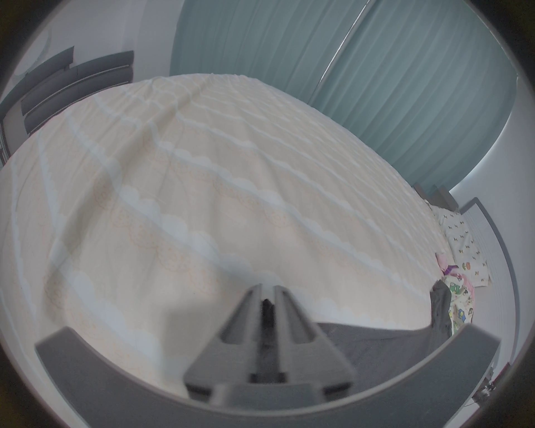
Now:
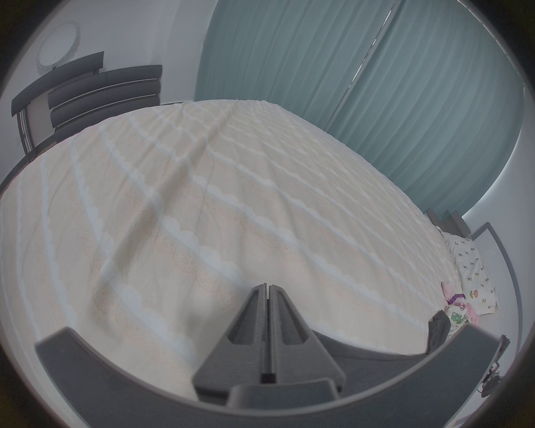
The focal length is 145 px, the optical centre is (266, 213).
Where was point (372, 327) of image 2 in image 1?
[379, 300]
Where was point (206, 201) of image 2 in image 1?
[172, 165]
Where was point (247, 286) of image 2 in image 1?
[225, 263]
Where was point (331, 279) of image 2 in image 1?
[329, 247]
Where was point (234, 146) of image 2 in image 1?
[208, 112]
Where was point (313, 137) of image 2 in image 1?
[296, 108]
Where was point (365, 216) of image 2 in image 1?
[357, 182]
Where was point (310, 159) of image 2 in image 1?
[294, 126]
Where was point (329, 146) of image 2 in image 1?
[314, 117]
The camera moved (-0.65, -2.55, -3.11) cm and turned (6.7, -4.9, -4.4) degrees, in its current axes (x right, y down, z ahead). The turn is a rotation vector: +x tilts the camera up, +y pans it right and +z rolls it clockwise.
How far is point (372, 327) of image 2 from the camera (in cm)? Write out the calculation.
Match in image 1: (379, 300)
Lens distortion: too large to triangulate
Estimated depth ≈ 13.5 cm
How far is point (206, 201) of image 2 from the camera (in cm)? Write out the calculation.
Match in image 1: (172, 165)
Lens distortion: too large to triangulate
Estimated depth ≈ 17.5 cm
